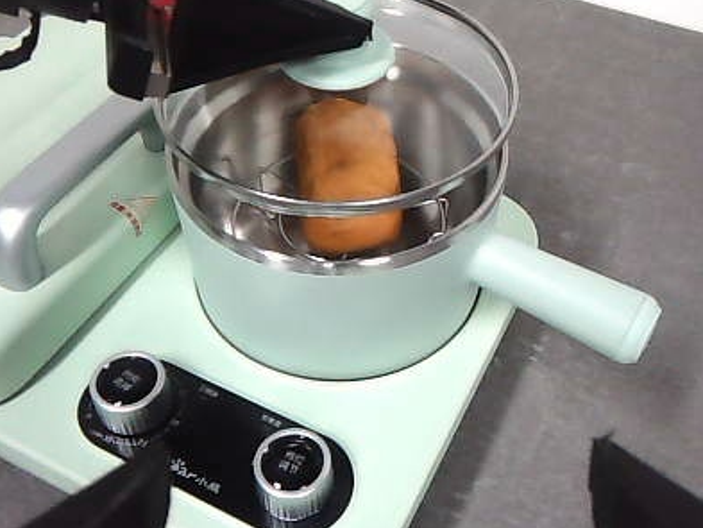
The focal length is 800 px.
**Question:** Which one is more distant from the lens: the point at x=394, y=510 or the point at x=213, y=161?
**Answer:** the point at x=213, y=161

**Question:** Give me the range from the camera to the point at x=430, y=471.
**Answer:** 360 millimetres

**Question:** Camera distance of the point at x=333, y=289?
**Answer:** 334 millimetres

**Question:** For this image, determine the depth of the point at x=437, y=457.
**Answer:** 363 millimetres

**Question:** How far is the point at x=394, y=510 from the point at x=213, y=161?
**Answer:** 187 millimetres

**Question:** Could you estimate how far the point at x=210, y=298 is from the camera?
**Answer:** 392 millimetres

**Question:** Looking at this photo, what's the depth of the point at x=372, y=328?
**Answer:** 359 millimetres

